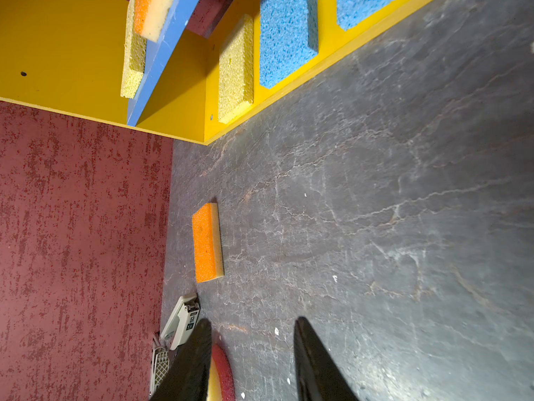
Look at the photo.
jaw tip to the pale yellow sponge at (136,43) distance - 29.9 centimetres
the orange sponge at (204,220) lateral position vs fingertips - left by 7.7 centimetres
the orange sponge at (204,220) ahead of fingertips along the approach axis - 28.5 centimetres
